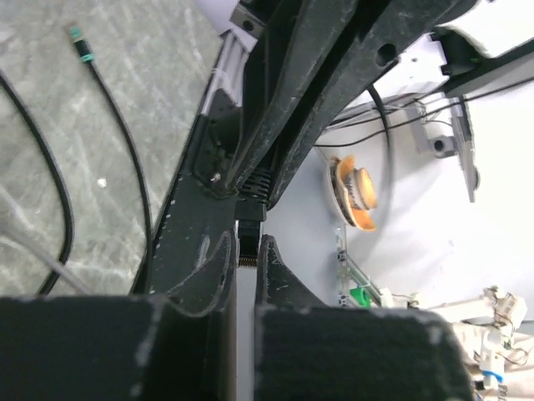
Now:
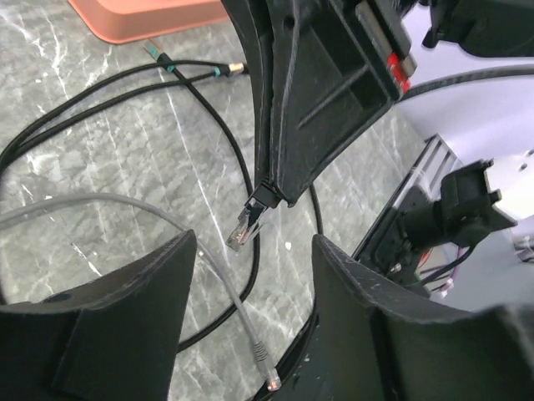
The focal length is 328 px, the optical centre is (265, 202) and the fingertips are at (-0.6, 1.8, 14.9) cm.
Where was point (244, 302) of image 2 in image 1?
[67, 263]
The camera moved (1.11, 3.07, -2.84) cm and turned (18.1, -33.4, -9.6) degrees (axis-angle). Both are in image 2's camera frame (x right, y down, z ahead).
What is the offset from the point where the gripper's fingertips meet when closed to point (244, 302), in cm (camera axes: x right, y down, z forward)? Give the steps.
Same point in image 1: (67, 263)
Lens distortion: small
Corrected for the turn = (67, 263) rotated by (-18.1, 33.4, 9.6) degrees = (256, 345)
Parallax in y = 345 − 302 = 43 px
Pixels from centre = 345 − 202 = 143 px
Depth = (focal length × move down − pixels from centre × move ahead) / parallax = (328 × 3.07 − 143 × (-2.84)) / 43 = (1006.96 − (-406.12)) / 43 = 1413.08 / 43 = 32.9 cm
Right of the camera = (x − centre x) × depth / focal length = (244 − 265) × 32.9 / 328 = -2.1 cm
Down from the camera = (y − centre y) × depth / focal length = (302 − 202) × 32.9 / 328 = 10.0 cm
From the fingertips = (right, down, depth) − fingertips = (-2.1, 10.0, 32.9) − (-0.6, 1.8, 14.9) = (-1.5, 8.2, 18.0) cm
Between the fingers? no
